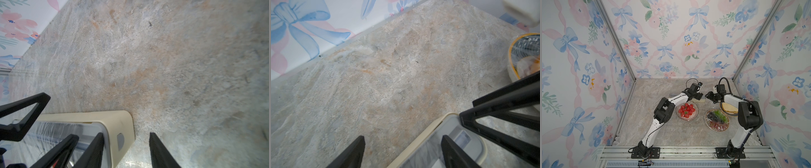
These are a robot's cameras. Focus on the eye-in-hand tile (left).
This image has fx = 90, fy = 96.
* **range to the plastic wrap at <50, 130>:** 149 millimeters
* **the long cream box at <116, 118> z distance from camera:** 120 millimeters
* **camera-nearest of point <65, 86> and point <48, 107>:** Point <65, 86>
* **measured depth of point <38, 111>:** 142 millimeters
* **far object point <146, 41> vs point <113, 132>:** Point <146, 41>
* **lens-to-point <227, 51> distance:** 98 millimeters
